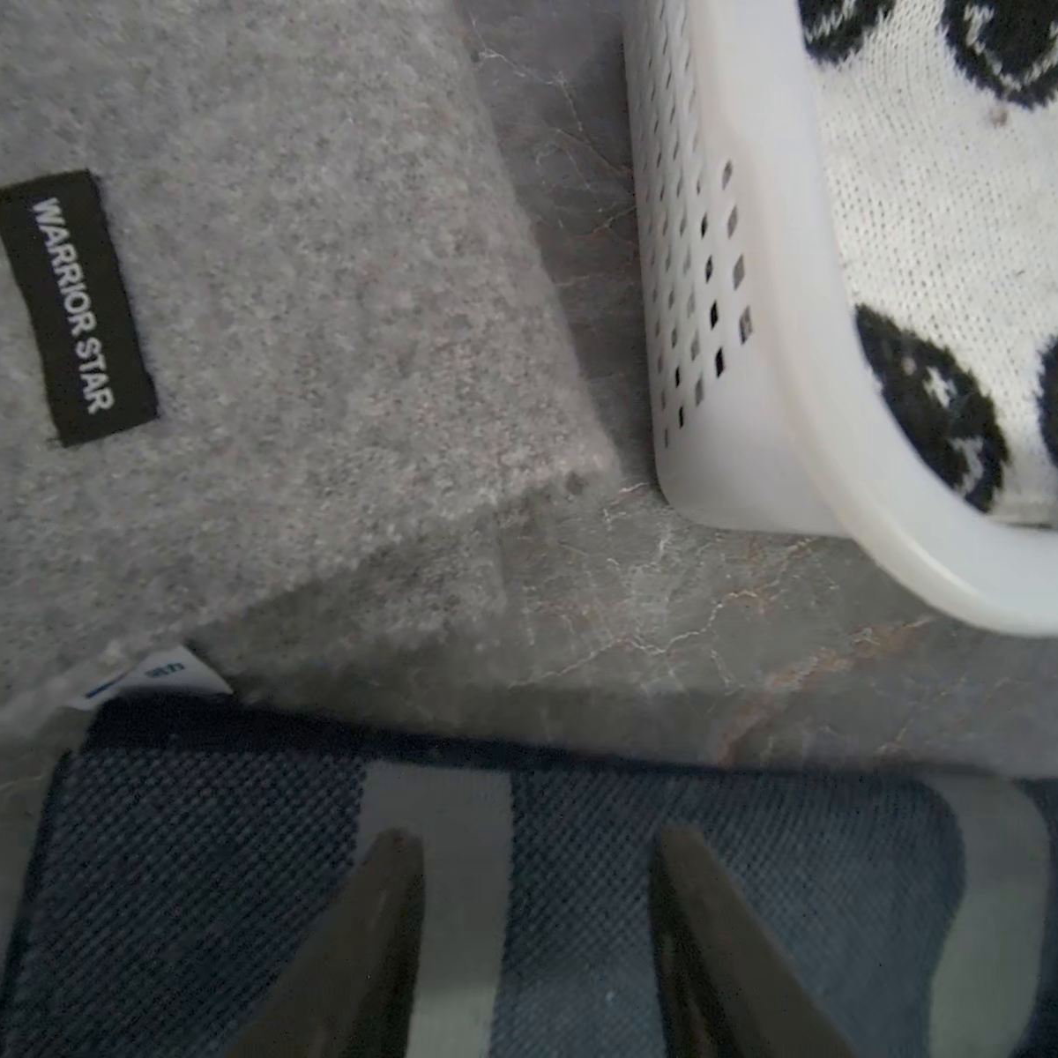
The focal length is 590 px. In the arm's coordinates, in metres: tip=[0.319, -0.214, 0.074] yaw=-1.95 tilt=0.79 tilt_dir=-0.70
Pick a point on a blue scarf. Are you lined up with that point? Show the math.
Blue scarf: pixel (205, 897)
Going straight down, the gripper lands at: (502, 839)
Error right in the picture ≈ -0.051 m
Error up in the picture ≈ -0.012 m
Picture right, in the arm's axes = (cos(yaw), sin(yaw)) = (cos(-1.95), sin(-1.95)) = (-0.370, -0.929)
Picture up, in the arm's axes = (-sin(yaw), cos(yaw)) = (0.929, -0.370)
Move = error right × picture right + error up × picture up = -0.051 × (-0.370, -0.929) + (-0.012) × (0.929, -0.370) = (0.008, 0.052) m
New position = tip + move = (0.319, -0.214) + (0.008, 0.052) = (0.327, -0.162) m
Length of the move = √(0.008² + 0.052²) = 0.053 m
Lined up (within 0.02 m)? 0.053 ≥ 0.02, so no
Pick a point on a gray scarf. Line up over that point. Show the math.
Gray scarf: pixel (270, 384)
Going straight down, the gripper lands at: (502, 839)
Error right in the picture ≈ -0.047 m
Error up in the picture ≈ 0.076 m
Picture right, in the arm's axes = (cos(yaw), sin(yaw)) = (cos(-1.95), sin(-1.95)) = (-0.370, -0.929)
Picture up, in the arm's axes = (-sin(yaw), cos(yaw)) = (0.929, -0.370)
Move = error right × picture right + error up × picture up = -0.047 × (-0.370, -0.929) + 0.076 × (0.929, -0.370) = (0.088, 0.016) m
New position = tip + move = (0.319, -0.214) + (0.088, 0.016) = (0.407, -0.198) m
Length of the move = √(0.088² + 0.016²) = 0.089 m
Already lined up (within 0.02 m)? 0.089 ≥ 0.02, so no
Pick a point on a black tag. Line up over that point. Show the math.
Black tag: pixel (71, 307)
Going straight down, the gripper lands at: (502, 839)
Error right in the picture ≈ -0.082 m
Error up in the picture ≈ 0.088 m
Picture right, in the arm's axes = (cos(yaw), sin(yaw)) = (cos(-1.95), sin(-1.95)) = (-0.370, -0.929)
Picture up, in the arm's axes = (-sin(yaw), cos(yaw)) = (0.929, -0.370)
Move = error right × picture right + error up × picture up = -0.082 × (-0.370, -0.929) + 0.088 × (0.929, -0.370) = (0.112, 0.044) m
New position = tip + move = (0.319, -0.214) + (0.112, 0.044) = (0.431, -0.170) m
Length of the move = √(0.112² + 0.044²) = 0.120 m
Already lined up (within 0.02 m)? 0.120 ≥ 0.02, so no
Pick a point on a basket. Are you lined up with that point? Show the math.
Basket: pixel (708, 274)
Going straight down, the gripper lands at: (502, 839)
Error right in the picture ≈ 0.043 m
Error up in the picture ≈ 0.109 m
Picture right, in the arm's axes = (cos(yaw), sin(yaw)) = (cos(-1.95), sin(-1.95)) = (-0.370, -0.929)
Picture up, in the arm's axes = (-sin(yaw), cos(yaw)) = (0.929, -0.370)
Move = error right × picture right + error up × picture up = 0.043 × (-0.370, -0.929) + 0.109 × (0.929, -0.370) = (0.085, -0.080) m
New position = tip + move = (0.319, -0.214) + (0.085, -0.080) = (0.404, -0.294) m
Length of the move = √(0.085² + (-0.080)²) = 0.117 m
Lined up (within 0.02 m)? 0.117 ≥ 0.02, so no
